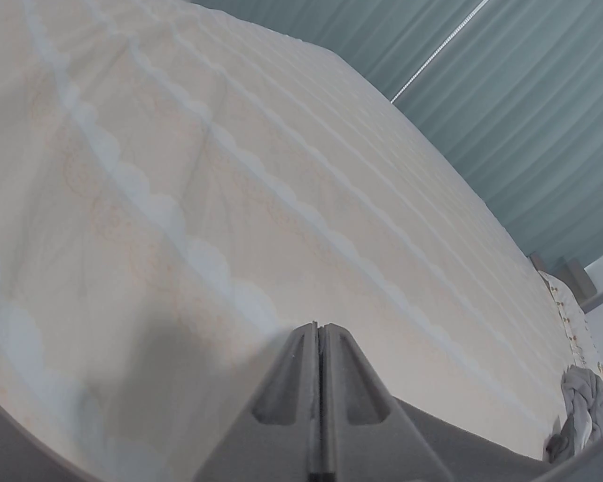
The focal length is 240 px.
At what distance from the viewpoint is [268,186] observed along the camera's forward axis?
163mm

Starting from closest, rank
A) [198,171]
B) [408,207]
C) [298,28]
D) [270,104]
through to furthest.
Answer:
[198,171] < [270,104] < [408,207] < [298,28]

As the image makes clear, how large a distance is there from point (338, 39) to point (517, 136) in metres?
1.122

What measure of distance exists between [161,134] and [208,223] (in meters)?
0.068

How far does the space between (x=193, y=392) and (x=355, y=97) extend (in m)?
0.600

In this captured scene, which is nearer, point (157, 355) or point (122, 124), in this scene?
point (157, 355)

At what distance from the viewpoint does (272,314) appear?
11.7cm

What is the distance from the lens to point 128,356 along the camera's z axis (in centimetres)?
7.4

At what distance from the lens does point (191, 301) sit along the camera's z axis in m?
0.098

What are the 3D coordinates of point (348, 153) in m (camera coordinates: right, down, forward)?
(0.055, -0.104, 0.276)

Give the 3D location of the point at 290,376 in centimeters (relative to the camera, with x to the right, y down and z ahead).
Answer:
(-0.4, 4.0, 6.8)

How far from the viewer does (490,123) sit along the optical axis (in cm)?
94.8

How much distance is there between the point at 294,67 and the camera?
374 mm

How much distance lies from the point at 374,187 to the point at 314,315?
18.3cm

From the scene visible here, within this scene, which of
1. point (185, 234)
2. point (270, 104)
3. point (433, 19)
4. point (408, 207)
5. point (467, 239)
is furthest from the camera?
point (433, 19)

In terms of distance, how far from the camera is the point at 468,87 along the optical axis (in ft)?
2.986

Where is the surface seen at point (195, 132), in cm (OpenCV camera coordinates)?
(-7.3, -7.2, 15.0)

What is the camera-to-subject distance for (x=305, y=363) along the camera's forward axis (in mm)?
74

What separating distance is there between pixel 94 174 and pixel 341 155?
0.756 ft

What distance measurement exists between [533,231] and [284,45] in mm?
1668

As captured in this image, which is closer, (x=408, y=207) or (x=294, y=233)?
(x=294, y=233)

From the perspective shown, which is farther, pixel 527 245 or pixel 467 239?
pixel 527 245

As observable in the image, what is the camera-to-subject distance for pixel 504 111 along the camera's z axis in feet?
2.901
